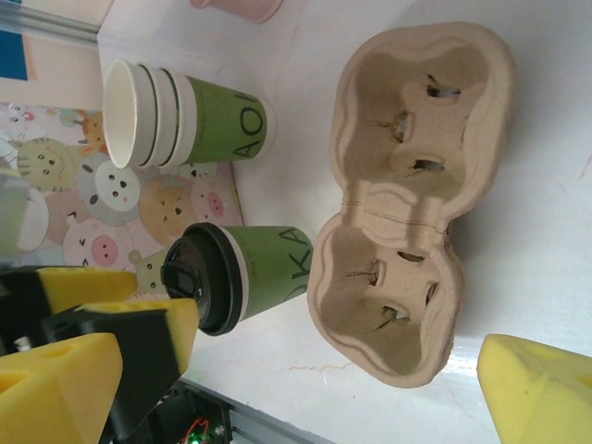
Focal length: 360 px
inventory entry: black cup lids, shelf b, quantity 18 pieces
How big is the depth gap between the coffee @ <250, 273> and the carrier @ <407, 194> in inches? Just the number. Answer: 2.2
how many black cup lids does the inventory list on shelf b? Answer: the inventory lists 18 pieces.
Is the distance from the camera to pixel <480, 184> smaller than the distance from the camera to pixel <465, 425>? Return a boolean. Answer: True
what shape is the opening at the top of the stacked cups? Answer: it's round.
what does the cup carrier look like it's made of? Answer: molded paper pulp
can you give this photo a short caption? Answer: paper cups beside a drink carrier
Say the depth of pixel <562, 162>. Use inches. Just the number. Answer: 7.7
